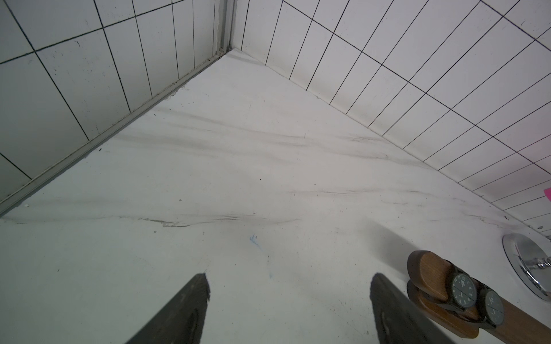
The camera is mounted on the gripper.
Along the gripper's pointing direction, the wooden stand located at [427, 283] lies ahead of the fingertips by 101 millimeters.
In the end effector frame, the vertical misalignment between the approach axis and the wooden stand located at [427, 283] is 147 millimeters down.
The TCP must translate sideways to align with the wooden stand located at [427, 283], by 185 millimeters right.
